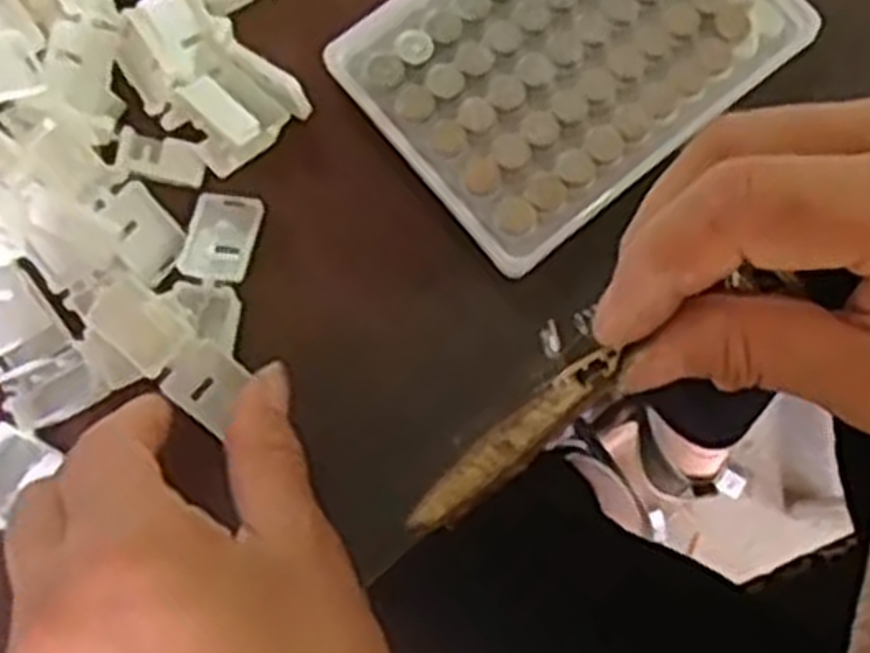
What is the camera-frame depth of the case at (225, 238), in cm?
35.4
